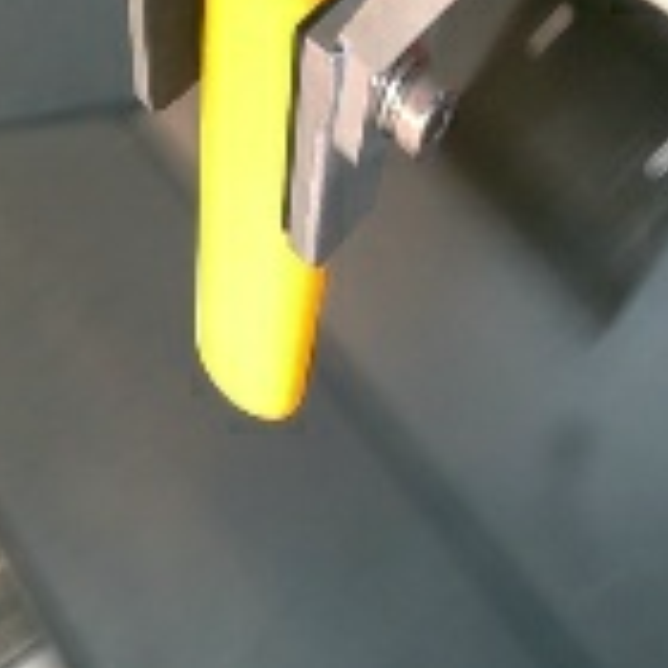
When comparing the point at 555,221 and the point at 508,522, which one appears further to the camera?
the point at 508,522

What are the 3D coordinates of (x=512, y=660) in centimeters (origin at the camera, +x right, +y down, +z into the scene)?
(9.7, 13.5, 43.9)

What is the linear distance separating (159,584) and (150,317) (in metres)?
0.125

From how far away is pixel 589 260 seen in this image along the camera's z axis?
16.25 inches

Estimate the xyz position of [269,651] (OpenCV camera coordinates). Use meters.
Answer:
(-0.036, 0.131, 0.416)

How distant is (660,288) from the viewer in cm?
41.3

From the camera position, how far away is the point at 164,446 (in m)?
0.440

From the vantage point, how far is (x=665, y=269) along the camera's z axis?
412 mm

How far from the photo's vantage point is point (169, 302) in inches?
18.52

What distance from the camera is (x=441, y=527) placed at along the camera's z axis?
45.5cm

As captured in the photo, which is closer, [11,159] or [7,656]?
[7,656]

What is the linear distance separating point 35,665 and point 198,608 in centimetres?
13.7

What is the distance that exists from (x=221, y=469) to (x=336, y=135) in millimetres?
346

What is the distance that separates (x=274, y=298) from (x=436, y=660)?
1.009 ft

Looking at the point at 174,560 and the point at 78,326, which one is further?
the point at 78,326

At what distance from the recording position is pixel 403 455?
0.467m

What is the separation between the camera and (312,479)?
450 millimetres

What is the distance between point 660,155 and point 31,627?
387 millimetres

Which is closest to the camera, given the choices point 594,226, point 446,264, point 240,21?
point 240,21

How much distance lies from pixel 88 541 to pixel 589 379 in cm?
28.7

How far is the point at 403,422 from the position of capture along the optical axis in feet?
1.552

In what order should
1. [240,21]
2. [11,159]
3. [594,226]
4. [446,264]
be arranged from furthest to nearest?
[11,159], [446,264], [594,226], [240,21]

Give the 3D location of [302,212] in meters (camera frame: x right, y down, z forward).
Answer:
(-0.005, -0.016, 0.127)
